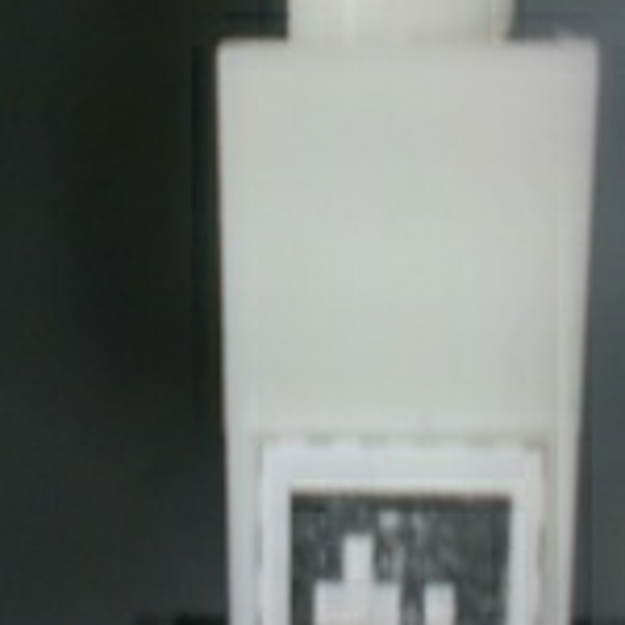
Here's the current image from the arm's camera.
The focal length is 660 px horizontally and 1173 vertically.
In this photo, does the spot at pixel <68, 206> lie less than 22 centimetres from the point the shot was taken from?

yes

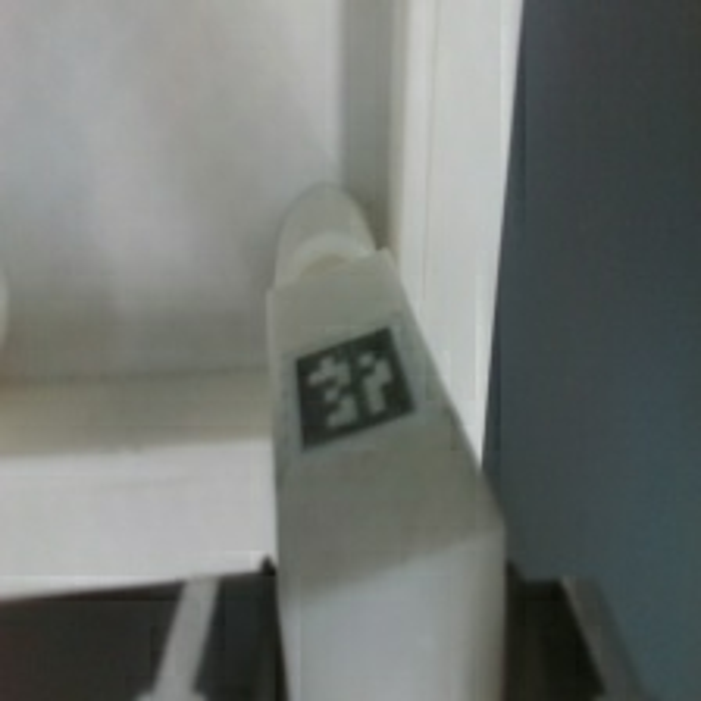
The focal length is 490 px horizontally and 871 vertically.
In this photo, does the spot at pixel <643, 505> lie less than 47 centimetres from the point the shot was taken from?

yes

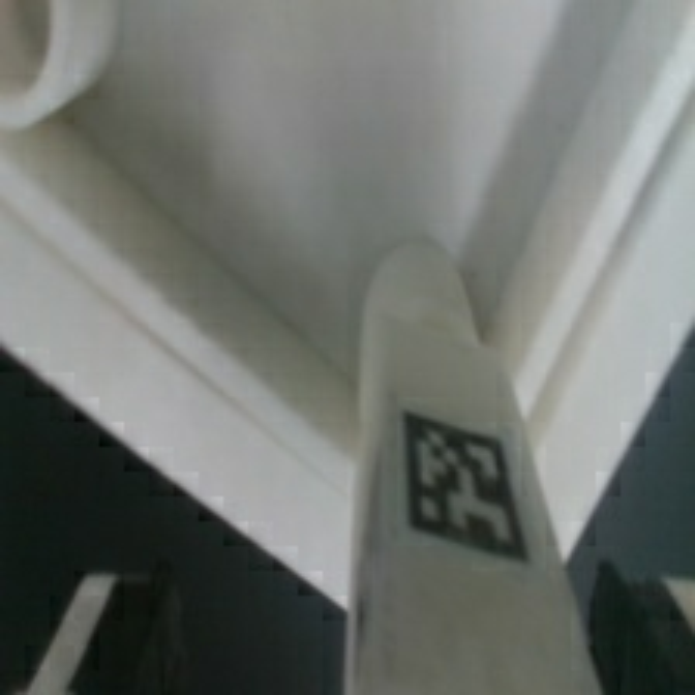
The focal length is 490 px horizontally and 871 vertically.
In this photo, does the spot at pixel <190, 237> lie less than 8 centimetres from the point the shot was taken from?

no

